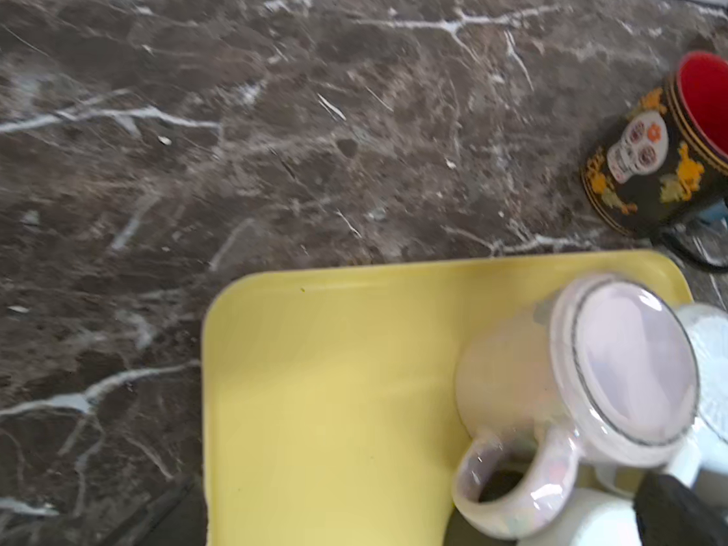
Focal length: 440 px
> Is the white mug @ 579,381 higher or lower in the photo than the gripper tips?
higher
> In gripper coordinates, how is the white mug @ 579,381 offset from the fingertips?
2.7 inches right, 1.6 inches down and 3.2 inches forward
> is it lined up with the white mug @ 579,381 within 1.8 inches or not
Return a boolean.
false
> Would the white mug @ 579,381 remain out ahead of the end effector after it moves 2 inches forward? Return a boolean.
true
